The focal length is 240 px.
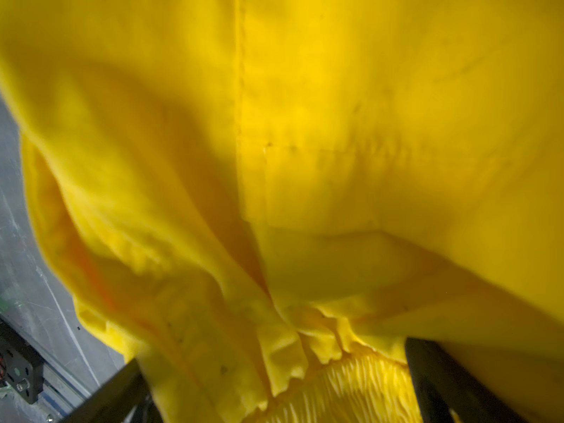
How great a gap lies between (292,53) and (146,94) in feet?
0.133

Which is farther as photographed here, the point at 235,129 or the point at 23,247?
the point at 23,247

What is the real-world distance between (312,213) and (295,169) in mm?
14

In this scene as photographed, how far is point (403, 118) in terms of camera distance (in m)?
0.061

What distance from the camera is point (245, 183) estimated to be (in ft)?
0.242

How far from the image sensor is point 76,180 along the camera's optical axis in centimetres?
6.2

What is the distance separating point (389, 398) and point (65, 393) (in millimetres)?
369

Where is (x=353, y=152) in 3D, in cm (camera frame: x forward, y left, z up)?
(6.7, -2.1, 1.6)

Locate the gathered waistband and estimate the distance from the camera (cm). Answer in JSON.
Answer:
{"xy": [358, 388], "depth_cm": 11.5}

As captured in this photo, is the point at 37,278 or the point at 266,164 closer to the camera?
the point at 266,164

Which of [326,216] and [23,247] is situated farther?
[23,247]

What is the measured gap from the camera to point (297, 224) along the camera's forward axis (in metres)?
0.076

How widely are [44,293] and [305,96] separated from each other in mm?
348

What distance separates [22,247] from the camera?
265 mm

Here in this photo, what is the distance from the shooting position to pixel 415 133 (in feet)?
0.203

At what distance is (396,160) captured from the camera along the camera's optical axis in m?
0.065

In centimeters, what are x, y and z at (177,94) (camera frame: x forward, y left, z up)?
(6.6, 2.9, 3.0)

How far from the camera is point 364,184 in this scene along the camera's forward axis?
0.070 meters
